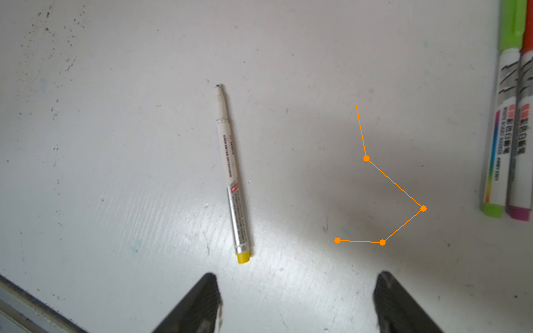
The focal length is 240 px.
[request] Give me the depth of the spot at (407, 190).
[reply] 15.9 cm
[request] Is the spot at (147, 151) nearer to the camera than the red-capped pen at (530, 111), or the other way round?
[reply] the red-capped pen at (530, 111)
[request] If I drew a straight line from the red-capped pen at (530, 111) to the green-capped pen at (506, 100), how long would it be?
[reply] 1.6 cm
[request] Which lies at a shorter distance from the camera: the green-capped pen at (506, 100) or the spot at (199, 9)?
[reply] the green-capped pen at (506, 100)
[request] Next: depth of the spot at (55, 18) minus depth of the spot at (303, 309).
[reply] 7.3 cm
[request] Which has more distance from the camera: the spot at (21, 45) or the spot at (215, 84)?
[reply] the spot at (21, 45)
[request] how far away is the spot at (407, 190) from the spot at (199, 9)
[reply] 21.9 cm
